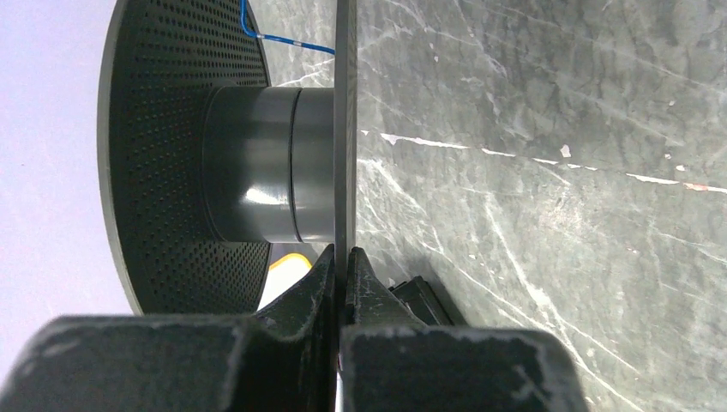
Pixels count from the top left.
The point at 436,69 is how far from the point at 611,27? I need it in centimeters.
About 12.3 centimeters
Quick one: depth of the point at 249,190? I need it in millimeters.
About 153 millimeters
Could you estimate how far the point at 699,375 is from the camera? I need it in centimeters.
About 23.2 centimeters
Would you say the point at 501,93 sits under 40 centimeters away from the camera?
Yes
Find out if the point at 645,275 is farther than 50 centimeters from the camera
No
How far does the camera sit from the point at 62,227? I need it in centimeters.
About 44.9 centimeters
